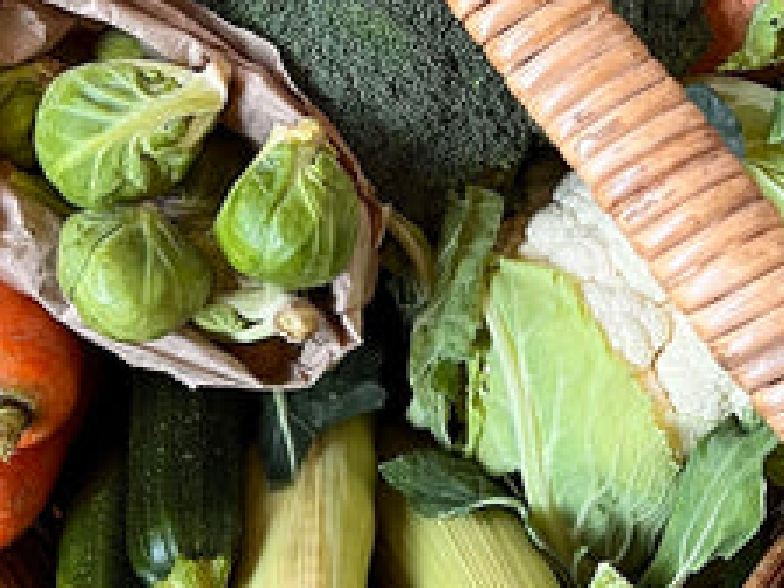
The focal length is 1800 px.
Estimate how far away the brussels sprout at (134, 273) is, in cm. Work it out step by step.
Edges: (55, 274), (214, 274)
True size ≈ 6.6 cm
Size in the image = 214 − 55 = 159 px
Distance from the camera = focal length × true size ÷ size in the image = 1800 × 6.6 ÷ 159 = 74.7 cm
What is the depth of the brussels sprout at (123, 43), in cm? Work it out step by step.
Edges: (92, 51), (146, 48)
True size ≈ 2.4 cm
Size in the image = √((146 − 92)² + (51 − 48)²) = 54 px
Distance from the camera = focal length × true size ÷ size in the image = 1800 × 2.4 ÷ 54 = 80.0 cm
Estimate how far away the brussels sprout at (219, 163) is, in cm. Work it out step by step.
Edges: (238, 135), (192, 202)
True size ≈ 3.6 cm
Size in the image = √((238 − 192)² + (202 − 135)²) = 81 px
Distance from the camera = focal length × true size ÷ size in the image = 1800 × 3.6 ÷ 81 = 80.0 cm
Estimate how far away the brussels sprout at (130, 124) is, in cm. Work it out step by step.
Edges: (33, 122), (220, 121)
True size ≈ 7.9 cm
Size in the image = √((220 − 33)² + (122 − 121)²) = 187 px
Distance from the camera = focal length × true size ÷ size in the image = 1800 × 7.9 ÷ 187 = 76.0 cm
